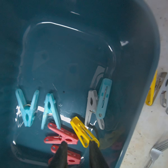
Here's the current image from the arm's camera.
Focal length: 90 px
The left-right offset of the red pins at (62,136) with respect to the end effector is 28mm to the left.
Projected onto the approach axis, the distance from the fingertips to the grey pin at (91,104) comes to 58mm.
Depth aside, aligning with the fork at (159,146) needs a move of 157mm to the right and 91mm down.
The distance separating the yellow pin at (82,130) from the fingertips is 58mm.
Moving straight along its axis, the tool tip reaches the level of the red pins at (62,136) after 42mm.
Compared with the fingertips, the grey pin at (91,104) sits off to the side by 19mm to the right.
